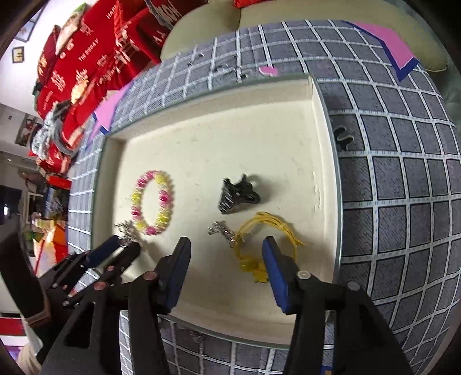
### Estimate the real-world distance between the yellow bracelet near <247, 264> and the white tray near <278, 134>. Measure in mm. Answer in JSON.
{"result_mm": 112}

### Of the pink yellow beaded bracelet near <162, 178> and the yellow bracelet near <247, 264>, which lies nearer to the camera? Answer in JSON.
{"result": "yellow bracelet"}

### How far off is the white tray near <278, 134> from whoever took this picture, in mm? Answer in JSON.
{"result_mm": 145}

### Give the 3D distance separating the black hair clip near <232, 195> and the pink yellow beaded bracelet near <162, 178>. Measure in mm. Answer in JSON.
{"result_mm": 95}

